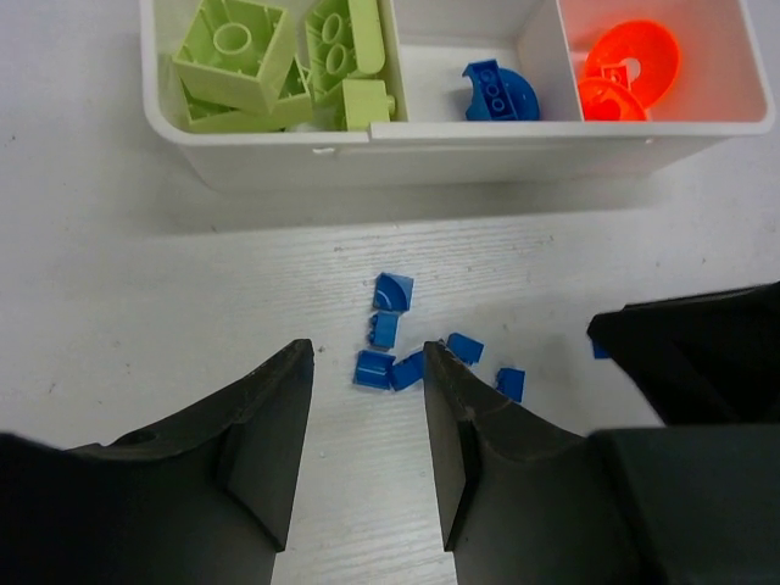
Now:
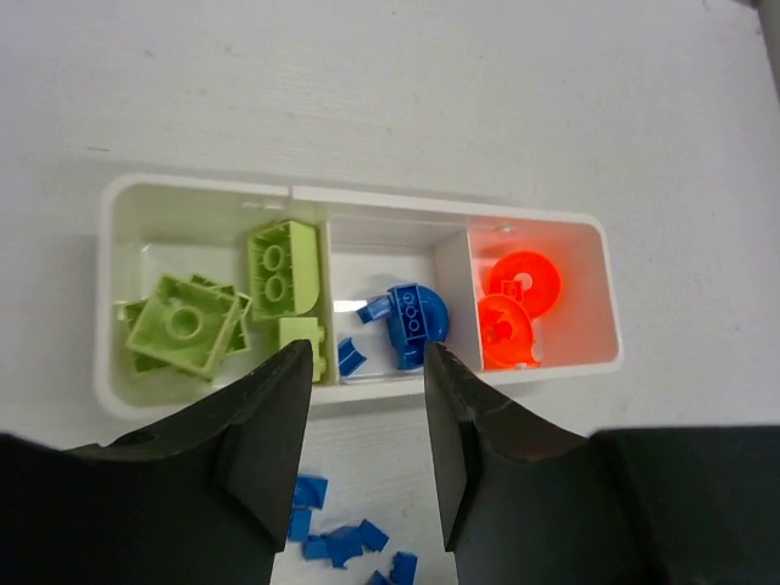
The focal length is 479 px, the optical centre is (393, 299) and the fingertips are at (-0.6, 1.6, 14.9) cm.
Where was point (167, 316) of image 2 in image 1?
[214, 32]
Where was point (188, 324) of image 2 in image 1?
[236, 39]
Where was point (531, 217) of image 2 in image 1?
out of view
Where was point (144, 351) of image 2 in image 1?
[191, 64]
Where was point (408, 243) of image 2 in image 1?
[486, 30]
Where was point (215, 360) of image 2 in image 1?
[267, 72]
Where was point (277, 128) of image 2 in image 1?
out of view
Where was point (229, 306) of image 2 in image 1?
[278, 19]
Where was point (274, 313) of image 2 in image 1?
[336, 84]
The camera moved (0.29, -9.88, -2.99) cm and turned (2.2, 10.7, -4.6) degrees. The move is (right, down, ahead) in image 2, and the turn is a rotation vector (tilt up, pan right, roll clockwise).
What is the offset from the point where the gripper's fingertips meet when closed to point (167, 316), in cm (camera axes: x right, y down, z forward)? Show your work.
In image 1: (214, 32)
Lens distortion: small
Corrected for the turn = (214, 32) rotated by (-2.2, -10.7, 4.6) degrees = (132, 15)
Disparity in y = 15 - 316 = -301 px
Pixels from centre = 15 - 299 = -284 px
Depth = (focal length * move down - pixels from centre * move ahead) / disparity = (479 * (-9.88) - (-284) * (-2.99)) / (-301) = (-4732.52 - 849.16) / (-301) = -5581.68 / (-301) = 18.5 cm
Right of the camera = (x - centre x) * depth / focal length = (167 - 393) * 18.5 / 479 = -8.7 cm
Down from the camera = (y - centre y) * depth / focal length = (316 - 299) * 18.5 / 479 = 0.7 cm
From the fingertips = (right, down, depth) - fingertips = (-8.7, 0.7, 18.5) - (-0.6, 1.6, 14.9) = (-8.1, -0.9, 3.6) cm
Is that point where the fingertips would close? no
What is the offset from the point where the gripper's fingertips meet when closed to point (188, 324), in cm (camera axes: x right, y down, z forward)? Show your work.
In image 1: (236, 39)
Lens distortion: small
Corrected for the turn = (236, 39) rotated by (-2.2, -10.7, 4.6) degrees = (157, 27)
Disparity in y = 27 - 324 = -297 px
Pixels from centre = 27 - 299 = -272 px
Depth = (focal length * move down - pixels from centre * move ahead) / disparity = (479 * (-9.88) - (-272) * (-2.99)) / (-297) = (-4732.52 - 813.28) / (-297) = -5545.8 / (-297) = 18.7 cm
Right of the camera = (x - centre x) * depth / focal length = (188 - 393) * 18.7 / 479 = -8.0 cm
Down from the camera = (y - centre y) * depth / focal length = (324 - 299) * 18.7 / 479 = 1.0 cm
From the fingertips = (right, down, depth) - fingertips = (-8.0, 1.0, 18.7) - (-0.6, 1.6, 14.9) = (-7.4, -0.6, 3.8) cm
Is that point where the fingertips would close? no
